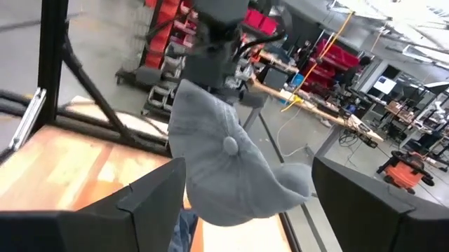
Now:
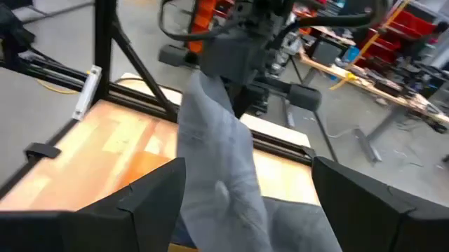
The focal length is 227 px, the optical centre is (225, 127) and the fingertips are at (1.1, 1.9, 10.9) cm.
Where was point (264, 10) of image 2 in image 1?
[220, 40]
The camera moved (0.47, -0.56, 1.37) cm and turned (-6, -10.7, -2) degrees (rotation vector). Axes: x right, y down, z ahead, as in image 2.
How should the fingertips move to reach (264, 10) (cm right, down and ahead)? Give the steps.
Match in image 1: (220, 40)
Lens distortion: small
Corrected for the turn = (220, 40) rotated by (6, 10.7, 2) degrees = (267, 10)
Parallax in x = 267 - 264 = 3 px, too small to triangulate
Depth: about 20.2 cm
Right of the camera = (x - centre x) * depth / focal length = (264 - 225) * 20.2 / 227 = 3.5 cm
Down from the camera = (y - centre y) * depth / focal length = (10 - 127) * 20.2 / 227 = -10.4 cm
From the fingertips = (right, down, depth) - fingertips = (3.5, -10.4, 20.2) - (1.1, 1.9, 10.9) = (2.4, -12.3, 9.3) cm
Would the fingertips close on that exact spot? no
